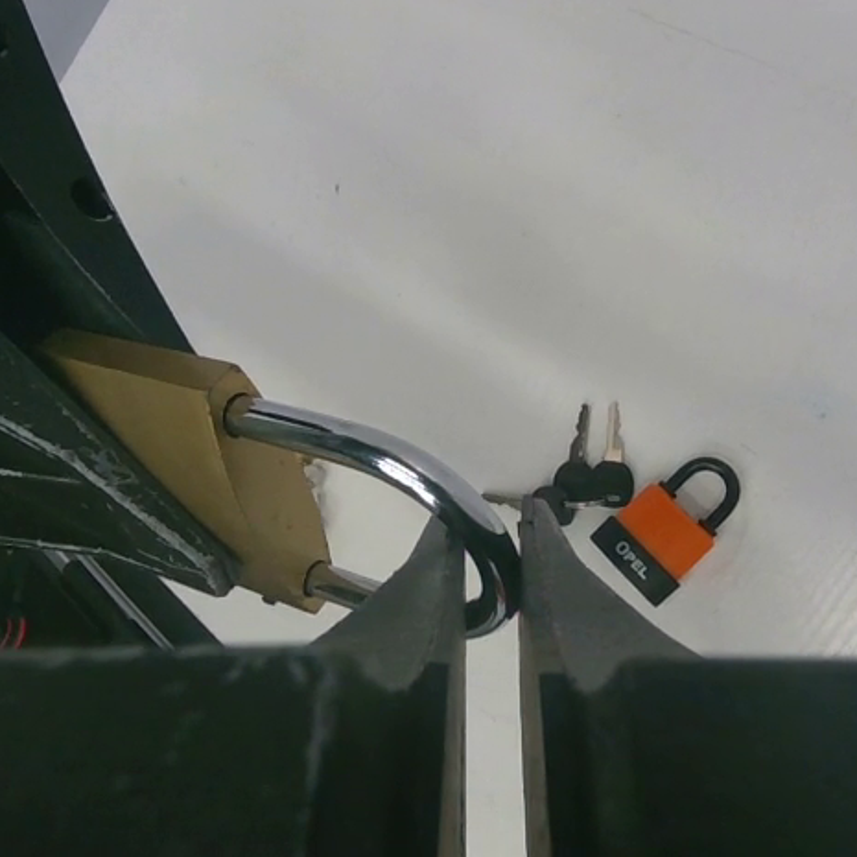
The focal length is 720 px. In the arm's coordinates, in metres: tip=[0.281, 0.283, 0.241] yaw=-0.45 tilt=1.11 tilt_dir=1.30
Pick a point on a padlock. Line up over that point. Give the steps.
Padlock: pixel (655, 540)
Going straight down, the gripper lands at: (492, 514)
Offset right in the image ~ 0.004 m
Offset up in the image ~ 0.002 m
Image right, in the arm's axes = (cos(yaw), sin(yaw)) = (cos(-0.45), sin(-0.45)) = (0.900, -0.435)
Image up, in the arm's axes = (-sin(yaw), cos(yaw)) = (0.435, 0.900)
Move = offset right * image right + offset up * image up = 0.004 * (0.900, -0.435) + 0.002 * (0.435, 0.900) = (0.004, 0.000) m
New position = tip + move = (0.281, 0.283) + (0.004, 0.000) = (0.285, 0.283) m
Distance to move = sqrt(0.004**2 + 0.000**2) = 0.004 m
Lined up to begin with (within 0.02 m)? 0.004 < 0.02, so yes
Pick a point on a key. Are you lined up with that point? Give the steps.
Key: pixel (614, 480)
Going straight down, the gripper lands at: (492, 514)
Offset right in the image ~ -0.017 m (measured parallel to the ground, though from here the point appears right of the landing spot)
Offset up in the image ~ 0.033 m
Image right, in the arm's axes = (cos(yaw), sin(yaw)) = (cos(-0.45), sin(-0.45)) = (0.900, -0.435)
Image up, in the arm's axes = (-sin(yaw), cos(yaw)) = (0.435, 0.900)
Move = offset right * image right + offset up * image up = -0.017 * (0.900, -0.435) + 0.033 * (0.435, 0.900) = (-0.001, 0.037) m
New position = tip + move = (0.281, 0.283) + (-0.001, 0.037) = (0.280, 0.320) m
Distance to move = sqrt((-0.001)**2 + 0.037**2) = 0.037 m
Lined up (within 0.02 m)? 0.037 >= 0.02, so no
